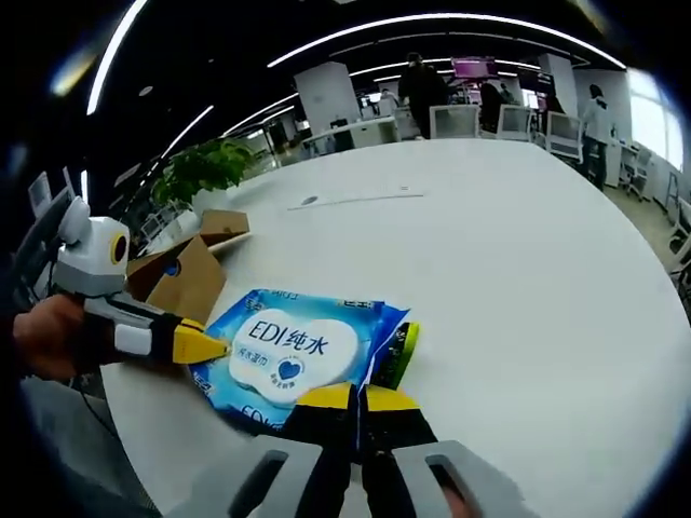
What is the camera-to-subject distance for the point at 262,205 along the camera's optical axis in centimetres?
59.5

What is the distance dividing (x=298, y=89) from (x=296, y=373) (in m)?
6.025

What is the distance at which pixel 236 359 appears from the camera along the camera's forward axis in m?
0.147

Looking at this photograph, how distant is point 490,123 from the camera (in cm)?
164.3

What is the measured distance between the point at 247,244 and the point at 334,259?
0.227 meters

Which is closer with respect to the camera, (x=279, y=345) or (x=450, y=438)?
(x=450, y=438)

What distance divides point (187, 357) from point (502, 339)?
0.246 m

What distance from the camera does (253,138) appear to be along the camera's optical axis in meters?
4.805

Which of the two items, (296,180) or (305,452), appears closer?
(305,452)

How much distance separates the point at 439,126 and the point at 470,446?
6.649ft

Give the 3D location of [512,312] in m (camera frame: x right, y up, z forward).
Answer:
(0.133, -0.029, 0.161)

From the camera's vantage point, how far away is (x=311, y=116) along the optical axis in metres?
4.377

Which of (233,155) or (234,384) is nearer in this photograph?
(234,384)

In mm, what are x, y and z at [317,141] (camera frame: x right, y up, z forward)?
(-749, 2689, 3903)

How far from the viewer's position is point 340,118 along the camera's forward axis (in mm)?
4449

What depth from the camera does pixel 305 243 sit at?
1.124 ft

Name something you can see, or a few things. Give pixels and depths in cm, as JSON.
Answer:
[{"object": "green packet", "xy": [400, 354], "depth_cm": 16.5}, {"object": "wipes pack", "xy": [294, 351], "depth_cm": 14.1}]

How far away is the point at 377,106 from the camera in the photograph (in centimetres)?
425.7
